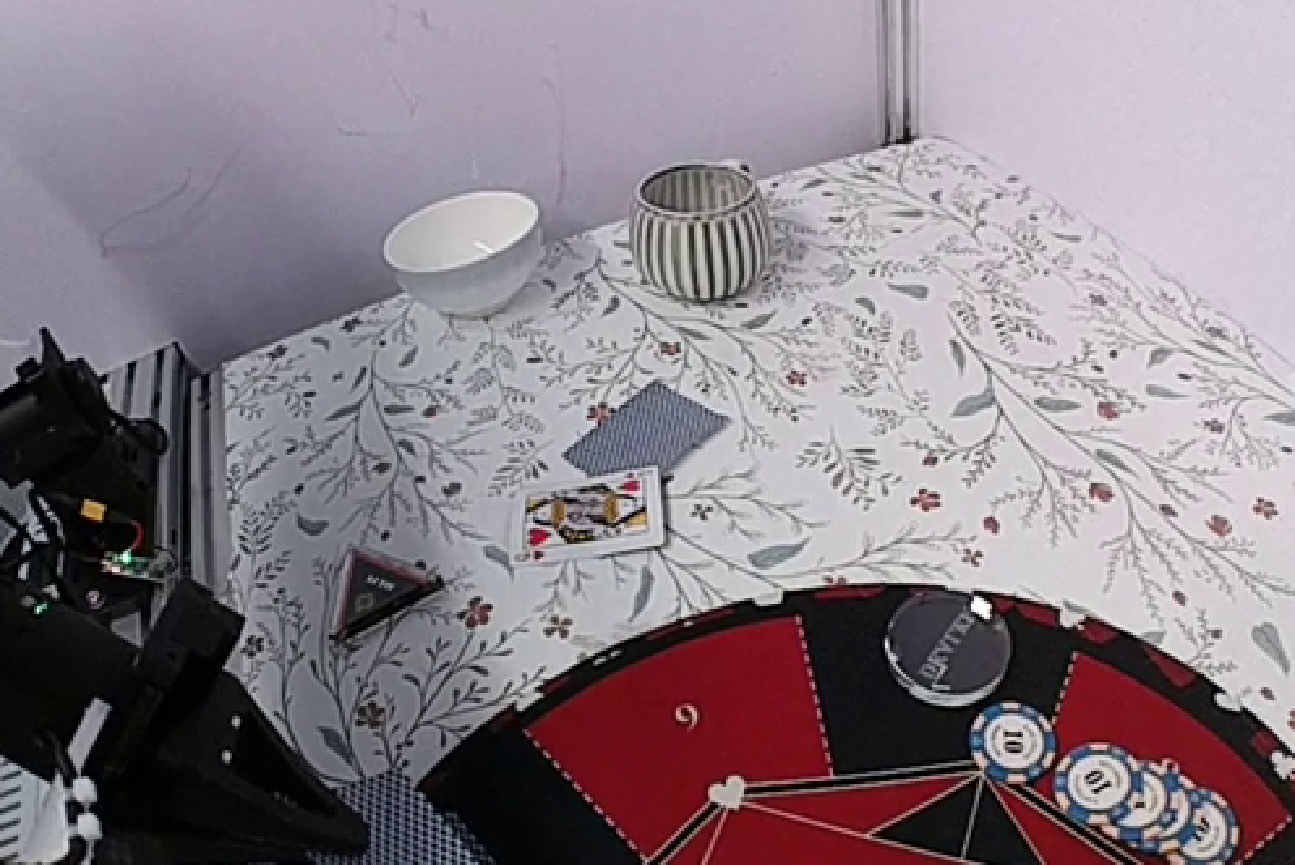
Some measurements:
- Estimate the physical length of the face-up card at (596, 518) from the picture. Use mm. No need to be exact.
= 80
- camera to the white bowl distance pls
Use mm. No need to be exact.
= 666
- which of the cup and the face-up card at (596, 518) does the camera see from farther away
= cup
